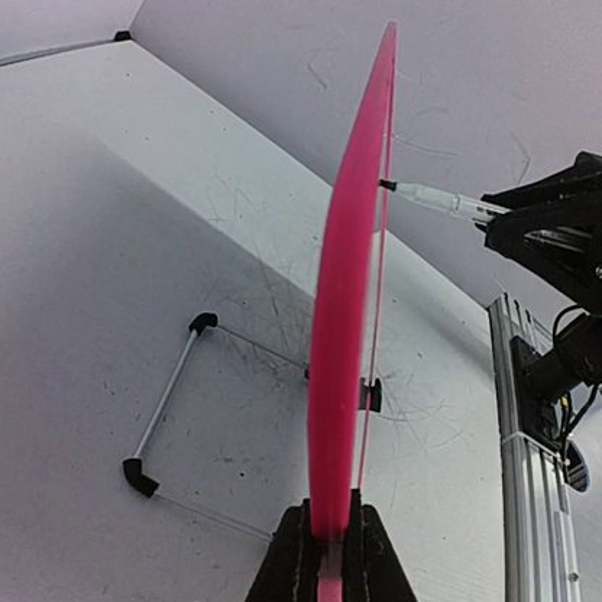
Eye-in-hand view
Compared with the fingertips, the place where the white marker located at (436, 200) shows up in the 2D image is higher.
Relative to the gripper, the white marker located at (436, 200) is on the right.
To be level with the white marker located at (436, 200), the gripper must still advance 14 cm.
